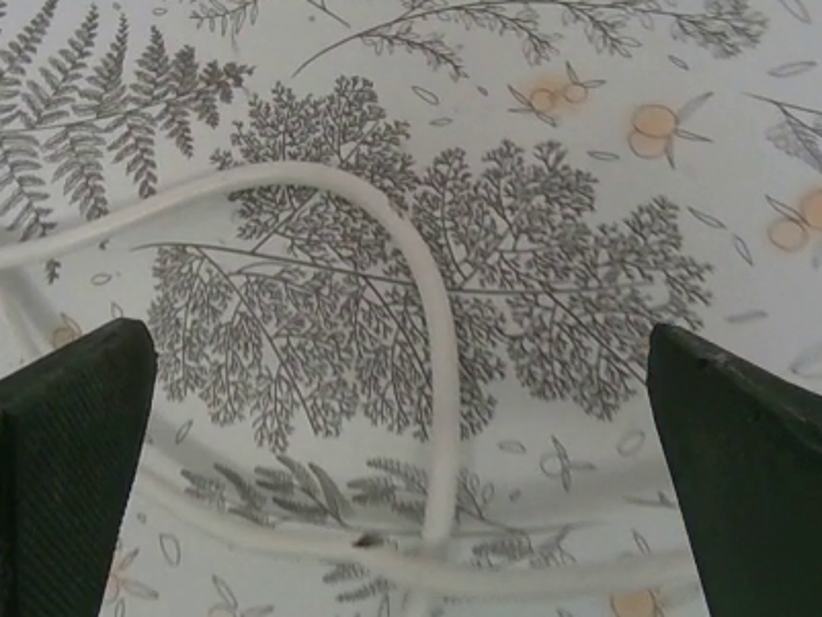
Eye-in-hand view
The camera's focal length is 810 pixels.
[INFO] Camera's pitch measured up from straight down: 14 degrees
